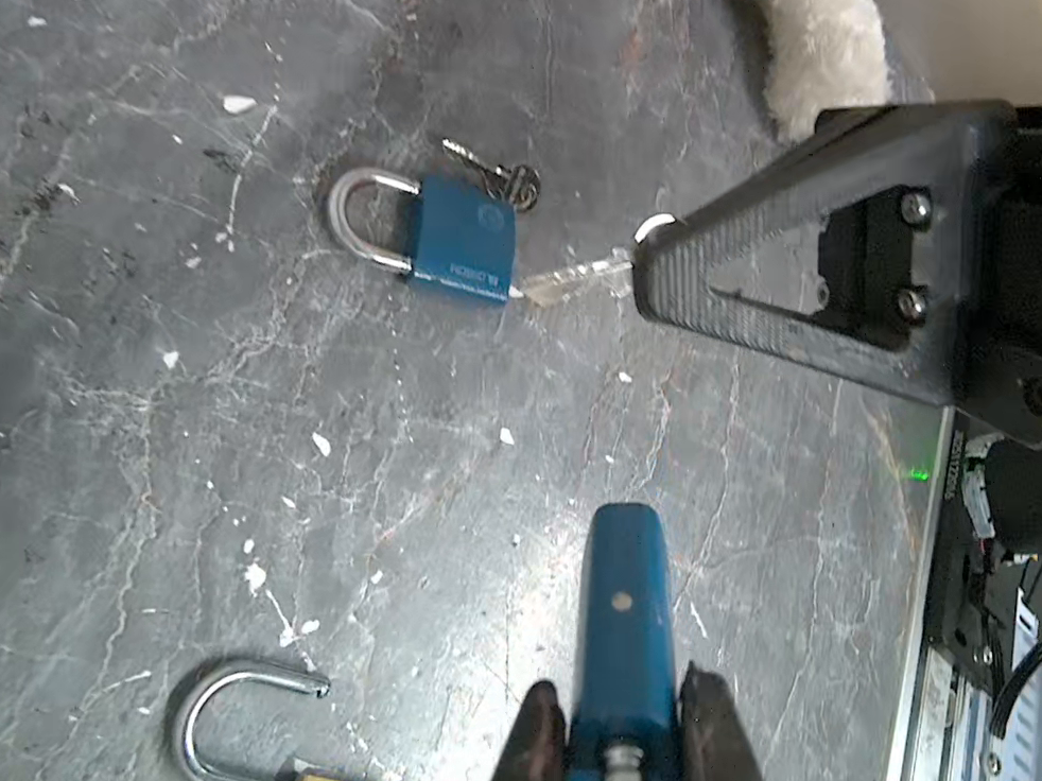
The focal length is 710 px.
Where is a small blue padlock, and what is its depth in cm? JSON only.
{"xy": [464, 227], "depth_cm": 24.4}
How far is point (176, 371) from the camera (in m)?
0.194
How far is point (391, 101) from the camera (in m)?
0.254
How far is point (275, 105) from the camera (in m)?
0.229
